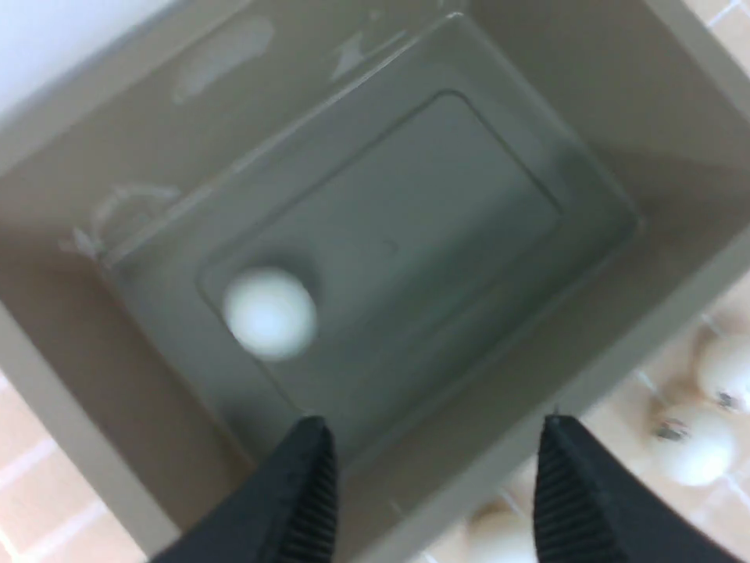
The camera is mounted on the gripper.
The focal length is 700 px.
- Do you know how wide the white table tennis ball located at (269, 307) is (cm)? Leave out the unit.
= 3.9
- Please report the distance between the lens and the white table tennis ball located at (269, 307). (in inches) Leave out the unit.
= 12.6
